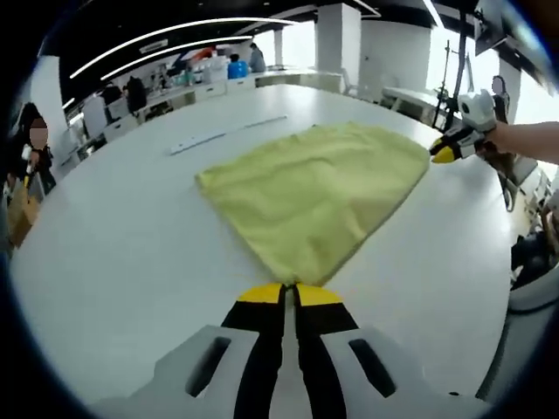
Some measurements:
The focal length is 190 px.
Q1. What distance is pixel (367,156) from the camera at?
A1. Approx. 10.7 inches.

Q2. Say the depth of pixel (403,99).
A2. Approx. 58.6 inches.

Q3. What's the distance from my viewpoint to pixel (166,334)?
A3. Approx. 3.8 inches.

Q4. Need to know if pixel (308,72) is further from the camera than pixel (415,176). True or false?
A4. True.

Q5. For this image, determine the depth of pixel (127,194).
A5. Approx. 8.8 inches.

Q6. Work out how far pixel (298,199) is from the camera's viewpoint.
A6. Approx. 7.9 inches.

